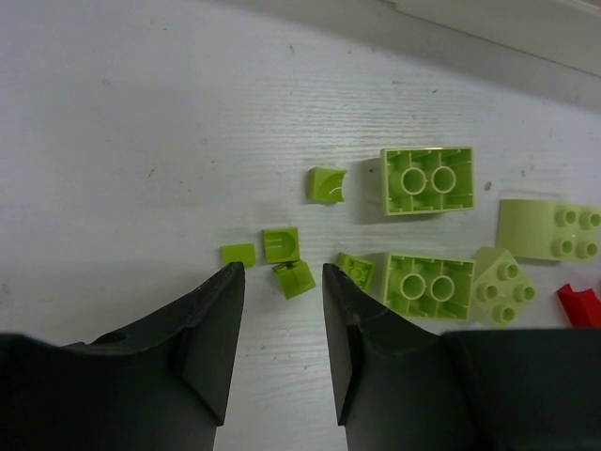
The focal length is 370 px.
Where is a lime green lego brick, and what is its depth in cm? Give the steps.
Location: (424, 287)
Opposite edges: (424, 316), (429, 256)
Size in pixels = sqrt((429 - 424)^2 + (316 - 256)^2) = 60 px
Real size: about 3.0 cm
Depth = focal length * real size / size in pixels = 370 * 3.0 / 60 = 18.5 cm
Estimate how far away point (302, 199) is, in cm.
18.7
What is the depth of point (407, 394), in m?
0.050
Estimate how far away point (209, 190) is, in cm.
17.8
